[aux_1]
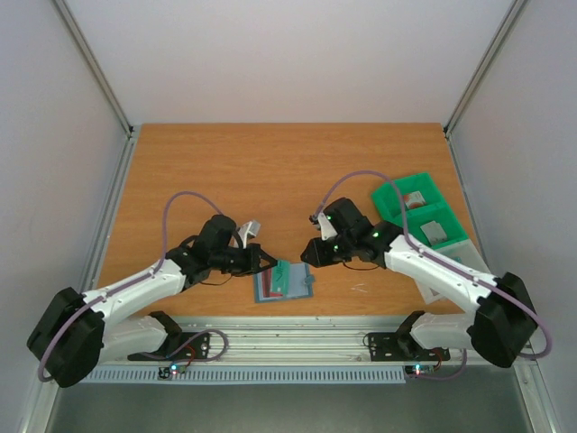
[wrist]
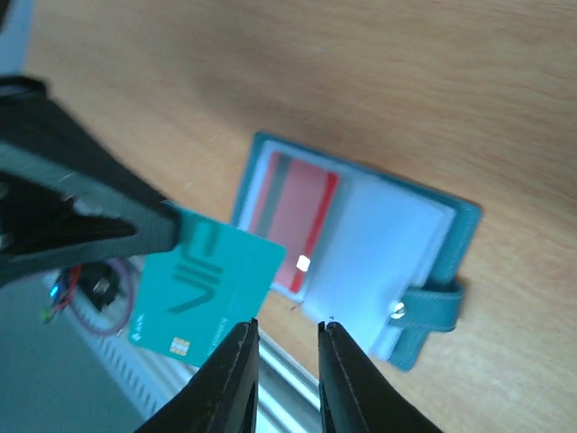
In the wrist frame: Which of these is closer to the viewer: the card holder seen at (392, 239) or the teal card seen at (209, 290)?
teal card
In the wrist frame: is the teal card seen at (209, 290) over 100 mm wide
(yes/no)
No.
